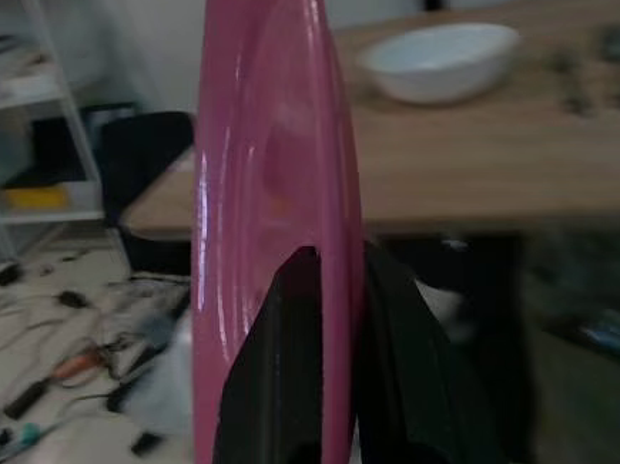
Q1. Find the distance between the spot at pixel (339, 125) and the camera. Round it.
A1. About 7 centimetres

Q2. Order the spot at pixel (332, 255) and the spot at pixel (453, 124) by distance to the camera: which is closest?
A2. The spot at pixel (332, 255)

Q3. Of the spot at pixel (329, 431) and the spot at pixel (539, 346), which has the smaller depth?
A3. The spot at pixel (329, 431)

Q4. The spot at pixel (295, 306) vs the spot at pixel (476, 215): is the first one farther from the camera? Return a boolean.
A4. False

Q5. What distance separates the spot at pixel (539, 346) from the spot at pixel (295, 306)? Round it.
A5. About 81 centimetres

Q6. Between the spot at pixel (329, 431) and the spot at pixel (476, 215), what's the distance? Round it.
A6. About 34 centimetres

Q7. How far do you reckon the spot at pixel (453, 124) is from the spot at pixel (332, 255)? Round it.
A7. About 45 centimetres

